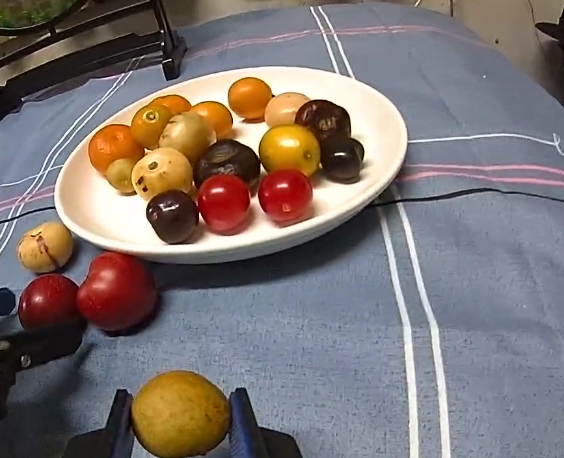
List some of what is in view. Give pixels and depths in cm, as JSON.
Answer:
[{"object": "white plate", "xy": [378, 149], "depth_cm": 26.7}]

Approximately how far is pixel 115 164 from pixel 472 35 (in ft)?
1.737

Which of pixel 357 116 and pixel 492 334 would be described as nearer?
pixel 492 334

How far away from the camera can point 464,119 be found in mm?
300

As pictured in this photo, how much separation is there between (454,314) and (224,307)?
0.116 m

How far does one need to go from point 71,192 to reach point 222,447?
209 millimetres

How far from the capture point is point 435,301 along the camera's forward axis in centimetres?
18.7

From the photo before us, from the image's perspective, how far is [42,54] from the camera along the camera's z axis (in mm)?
1105

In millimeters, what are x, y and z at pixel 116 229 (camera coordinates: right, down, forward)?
(-108, -1, 246)

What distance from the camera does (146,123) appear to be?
269mm

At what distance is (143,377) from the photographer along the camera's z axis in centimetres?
17.2

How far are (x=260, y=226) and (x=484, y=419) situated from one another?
0.520 feet

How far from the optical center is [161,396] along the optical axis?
0.324ft

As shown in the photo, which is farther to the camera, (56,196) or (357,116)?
(357,116)

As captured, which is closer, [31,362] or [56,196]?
[31,362]

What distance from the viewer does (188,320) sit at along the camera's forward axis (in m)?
0.194

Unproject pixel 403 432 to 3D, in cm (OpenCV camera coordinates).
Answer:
(5.3, 7.7, 14.1)

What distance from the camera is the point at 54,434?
0.148 m
